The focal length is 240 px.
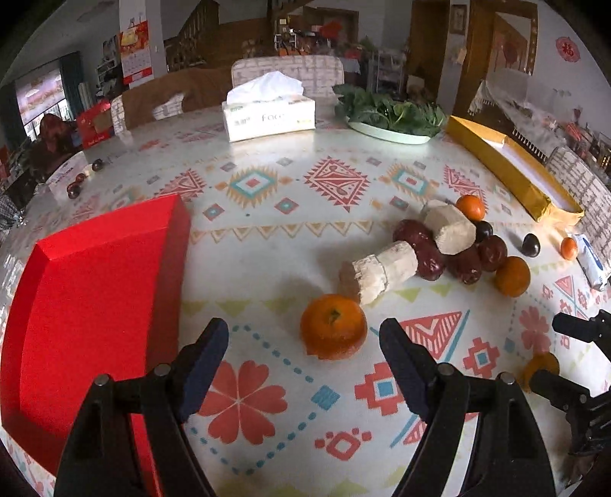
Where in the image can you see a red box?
(96, 291)

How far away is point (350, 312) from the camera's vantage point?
0.114 m

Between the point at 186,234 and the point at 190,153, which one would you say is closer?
the point at 186,234

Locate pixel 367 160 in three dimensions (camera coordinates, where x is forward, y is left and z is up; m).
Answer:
(0.275, -0.081, 0.124)

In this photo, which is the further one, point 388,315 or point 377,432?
point 388,315

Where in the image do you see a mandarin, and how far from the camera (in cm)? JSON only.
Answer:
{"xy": [333, 326], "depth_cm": 11.0}

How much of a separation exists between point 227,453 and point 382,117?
0.428m

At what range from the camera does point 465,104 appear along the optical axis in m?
1.681

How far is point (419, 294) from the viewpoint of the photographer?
6.06 inches

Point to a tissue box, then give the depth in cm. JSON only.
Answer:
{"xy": [269, 115], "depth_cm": 29.5}

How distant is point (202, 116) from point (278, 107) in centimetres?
27.9

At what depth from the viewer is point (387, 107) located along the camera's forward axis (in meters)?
0.303

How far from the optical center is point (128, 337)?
4.92 inches

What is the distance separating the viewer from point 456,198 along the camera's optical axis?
0.233 metres

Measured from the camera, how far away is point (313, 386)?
0.385ft

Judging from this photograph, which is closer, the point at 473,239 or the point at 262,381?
the point at 262,381

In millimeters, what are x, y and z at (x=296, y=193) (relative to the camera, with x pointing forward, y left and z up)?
(227, 8, 64)

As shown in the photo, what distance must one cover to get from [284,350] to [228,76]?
886 millimetres

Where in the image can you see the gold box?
(512,168)

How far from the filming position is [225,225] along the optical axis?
19.7cm

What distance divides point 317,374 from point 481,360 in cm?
11.6
